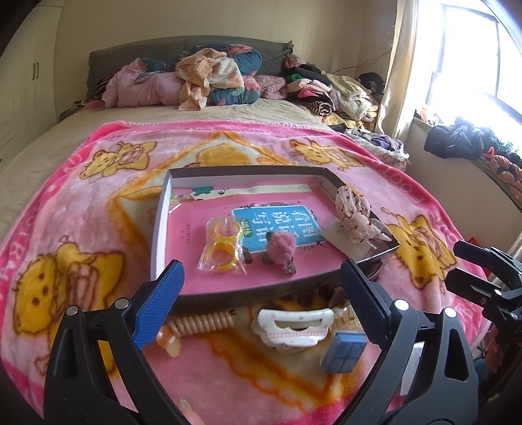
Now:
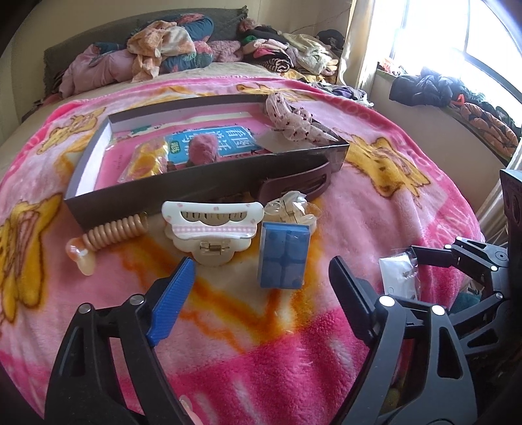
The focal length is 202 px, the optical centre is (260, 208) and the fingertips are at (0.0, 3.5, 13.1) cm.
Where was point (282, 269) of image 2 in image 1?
[342, 363]
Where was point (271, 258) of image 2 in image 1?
[338, 357]
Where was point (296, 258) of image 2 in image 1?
[353, 357]
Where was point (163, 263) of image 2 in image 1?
[252, 354]
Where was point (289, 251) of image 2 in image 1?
[350, 353]
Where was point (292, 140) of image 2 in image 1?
[356, 242]
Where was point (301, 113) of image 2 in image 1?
[362, 206]
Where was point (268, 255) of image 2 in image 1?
[336, 356]
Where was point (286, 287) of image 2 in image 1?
[342, 372]
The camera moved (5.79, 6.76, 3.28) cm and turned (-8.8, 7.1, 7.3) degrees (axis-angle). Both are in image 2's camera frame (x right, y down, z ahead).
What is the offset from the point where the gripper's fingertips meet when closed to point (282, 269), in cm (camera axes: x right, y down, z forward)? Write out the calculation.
In image 1: (342, 363)
Lens distortion: too large to triangulate
Depth by eye ≈ 12.2 cm
Right of the camera ≈ 1.4 cm
Down from the camera ≈ 3.9 cm
From the fingertips = (right, down, depth) - fingertips = (1.4, 3.9, 12.2) - (0.0, 3.5, 13.1) = (1.4, 0.4, -0.9) cm
If I closed now, would that point be between the fingertips? yes
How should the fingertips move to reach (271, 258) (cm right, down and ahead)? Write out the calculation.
In image 1: (338, 357)
Lens distortion: too large to triangulate
Depth by eye ≈ 12.1 cm
Right of the camera = (x - centre x) · depth / focal length = (271 - 260) · 12.1 / 202 = 0.7 cm
Down from the camera = (y - centre y) · depth / focal length = (258 - 208) · 12.1 / 202 = 3.0 cm
From the fingertips = (right, down, depth) - fingertips = (0.7, 3.0, 12.1) - (0.0, 3.5, 13.1) = (0.7, -0.5, -1.0) cm
If I closed now, would that point be between the fingertips? yes
